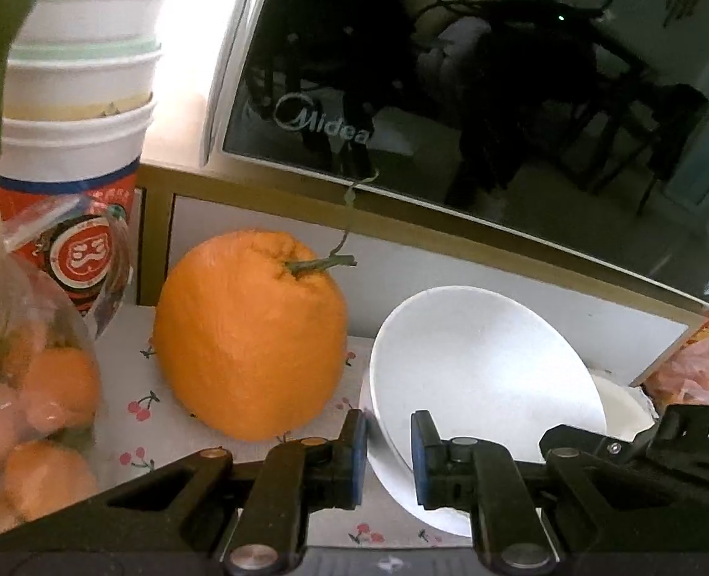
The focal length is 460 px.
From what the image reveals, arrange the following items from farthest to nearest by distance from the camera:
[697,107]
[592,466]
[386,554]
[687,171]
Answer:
[687,171] > [697,107] > [592,466] > [386,554]

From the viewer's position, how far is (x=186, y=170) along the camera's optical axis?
25.4 centimetres

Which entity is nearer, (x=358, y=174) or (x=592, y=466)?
(x=592, y=466)

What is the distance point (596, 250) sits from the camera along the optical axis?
0.898 ft

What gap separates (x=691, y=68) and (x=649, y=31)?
4.1 centimetres

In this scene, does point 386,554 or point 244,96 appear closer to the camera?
point 386,554

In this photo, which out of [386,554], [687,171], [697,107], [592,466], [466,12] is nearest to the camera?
[386,554]

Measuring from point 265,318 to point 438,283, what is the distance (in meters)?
0.166

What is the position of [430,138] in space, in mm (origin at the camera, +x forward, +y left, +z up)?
(213, -36, 72)

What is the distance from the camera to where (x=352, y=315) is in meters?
0.338

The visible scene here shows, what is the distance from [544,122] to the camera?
21.2 centimetres

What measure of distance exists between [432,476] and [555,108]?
0.192 m

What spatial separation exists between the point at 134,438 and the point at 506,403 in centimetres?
18.2

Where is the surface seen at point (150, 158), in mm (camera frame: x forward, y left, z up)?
(246, 121, 77)

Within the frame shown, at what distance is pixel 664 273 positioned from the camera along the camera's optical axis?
29.5 cm

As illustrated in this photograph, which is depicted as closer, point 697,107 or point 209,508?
point 209,508

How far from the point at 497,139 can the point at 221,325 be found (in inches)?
6.33

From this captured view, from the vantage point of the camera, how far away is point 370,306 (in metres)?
0.337

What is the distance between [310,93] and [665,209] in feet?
0.784

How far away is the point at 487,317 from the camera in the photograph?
203mm

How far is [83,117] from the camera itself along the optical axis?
0.509ft

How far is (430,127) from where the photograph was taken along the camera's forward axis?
0.209 meters

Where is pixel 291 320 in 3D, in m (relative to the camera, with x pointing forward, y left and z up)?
(0.210, 0.029, -0.015)
